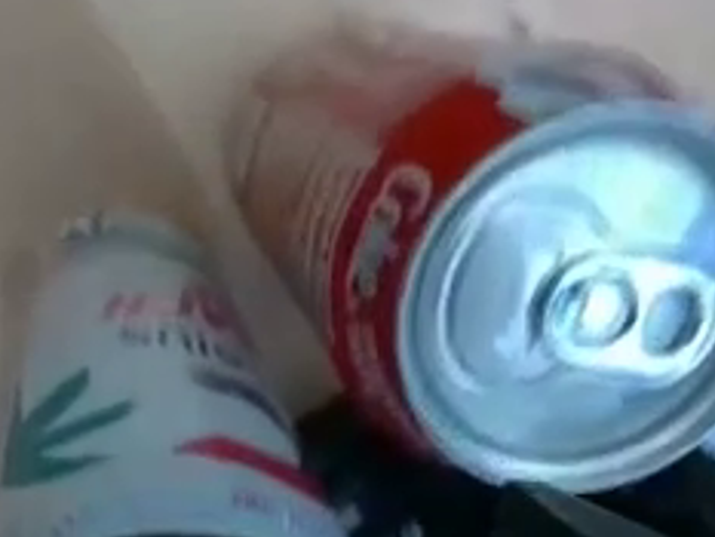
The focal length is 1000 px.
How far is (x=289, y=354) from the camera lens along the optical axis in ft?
0.857

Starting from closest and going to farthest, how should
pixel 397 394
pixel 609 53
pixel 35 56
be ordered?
pixel 397 394 < pixel 35 56 < pixel 609 53

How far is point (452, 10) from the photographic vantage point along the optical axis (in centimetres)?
24.7

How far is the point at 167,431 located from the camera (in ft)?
0.391

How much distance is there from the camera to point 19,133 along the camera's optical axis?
0.758ft

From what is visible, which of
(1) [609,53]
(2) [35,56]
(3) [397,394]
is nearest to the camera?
(3) [397,394]

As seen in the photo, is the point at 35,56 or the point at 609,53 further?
the point at 609,53

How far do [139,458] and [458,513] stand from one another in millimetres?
139

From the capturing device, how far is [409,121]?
0.482ft

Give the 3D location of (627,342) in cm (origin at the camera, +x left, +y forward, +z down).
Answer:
(-3.5, 14.4, 1.0)

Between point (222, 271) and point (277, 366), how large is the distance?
0.030m

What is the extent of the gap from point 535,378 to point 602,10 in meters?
0.139

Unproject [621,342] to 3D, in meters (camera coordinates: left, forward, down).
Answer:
(-0.034, 0.144, 0.010)

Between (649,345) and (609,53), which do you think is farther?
(609,53)

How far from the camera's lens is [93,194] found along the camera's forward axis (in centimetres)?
23.9

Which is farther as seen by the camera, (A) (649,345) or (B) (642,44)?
(B) (642,44)

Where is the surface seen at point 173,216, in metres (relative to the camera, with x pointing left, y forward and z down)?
(0.046, 0.245, -0.013)

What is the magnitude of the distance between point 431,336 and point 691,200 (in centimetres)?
3.8

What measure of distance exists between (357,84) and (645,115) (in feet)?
0.174

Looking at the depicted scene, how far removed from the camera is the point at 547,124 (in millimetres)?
135

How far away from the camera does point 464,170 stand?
13.4 cm

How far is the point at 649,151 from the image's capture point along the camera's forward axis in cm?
14.0

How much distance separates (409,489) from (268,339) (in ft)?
0.170
